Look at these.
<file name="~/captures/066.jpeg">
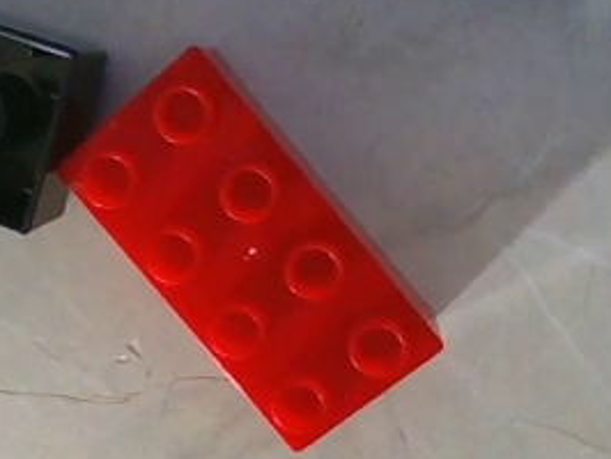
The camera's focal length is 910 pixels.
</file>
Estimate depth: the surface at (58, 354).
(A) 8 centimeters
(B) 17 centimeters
(B)

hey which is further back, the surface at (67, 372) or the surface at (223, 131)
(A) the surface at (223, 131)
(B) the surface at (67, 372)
(B)

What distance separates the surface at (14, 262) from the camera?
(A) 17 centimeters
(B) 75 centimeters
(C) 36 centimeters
(A)

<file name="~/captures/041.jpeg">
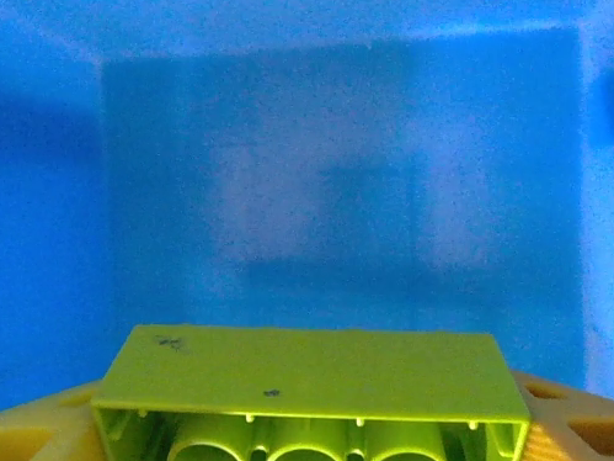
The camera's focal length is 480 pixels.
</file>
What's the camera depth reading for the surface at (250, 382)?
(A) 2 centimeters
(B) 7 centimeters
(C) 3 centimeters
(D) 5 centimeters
(B)

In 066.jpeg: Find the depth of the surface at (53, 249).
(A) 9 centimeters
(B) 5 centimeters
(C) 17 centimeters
(C)

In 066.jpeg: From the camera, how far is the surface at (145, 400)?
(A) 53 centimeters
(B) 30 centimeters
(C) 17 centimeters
(C)

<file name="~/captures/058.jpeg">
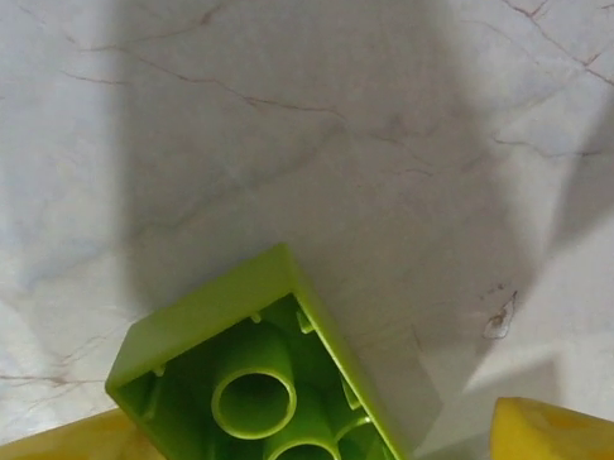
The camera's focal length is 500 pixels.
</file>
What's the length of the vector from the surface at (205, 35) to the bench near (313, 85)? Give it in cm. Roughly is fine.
2 centimeters

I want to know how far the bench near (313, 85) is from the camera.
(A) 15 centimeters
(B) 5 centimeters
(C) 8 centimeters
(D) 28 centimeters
(C)

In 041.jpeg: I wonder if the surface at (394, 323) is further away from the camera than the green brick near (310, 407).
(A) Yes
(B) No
(A)

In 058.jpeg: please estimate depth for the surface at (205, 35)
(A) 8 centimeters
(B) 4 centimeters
(A)

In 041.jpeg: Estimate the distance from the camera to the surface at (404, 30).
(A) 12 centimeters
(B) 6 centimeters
(A)

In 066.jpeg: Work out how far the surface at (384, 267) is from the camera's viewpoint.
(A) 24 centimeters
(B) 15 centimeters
(B)

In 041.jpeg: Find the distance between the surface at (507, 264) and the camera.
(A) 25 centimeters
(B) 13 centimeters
(B)

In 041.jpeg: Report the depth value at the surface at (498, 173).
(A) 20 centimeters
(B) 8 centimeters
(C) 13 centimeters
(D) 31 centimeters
(C)

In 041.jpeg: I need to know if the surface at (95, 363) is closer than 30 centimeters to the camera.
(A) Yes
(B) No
(A)

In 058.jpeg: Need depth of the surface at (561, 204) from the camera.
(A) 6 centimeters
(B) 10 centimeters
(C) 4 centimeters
(B)

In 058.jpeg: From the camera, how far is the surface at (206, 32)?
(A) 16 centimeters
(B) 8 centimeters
(B)

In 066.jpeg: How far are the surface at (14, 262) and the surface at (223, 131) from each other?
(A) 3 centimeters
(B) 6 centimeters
(B)

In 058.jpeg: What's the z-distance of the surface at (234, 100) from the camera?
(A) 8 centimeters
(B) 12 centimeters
(A)

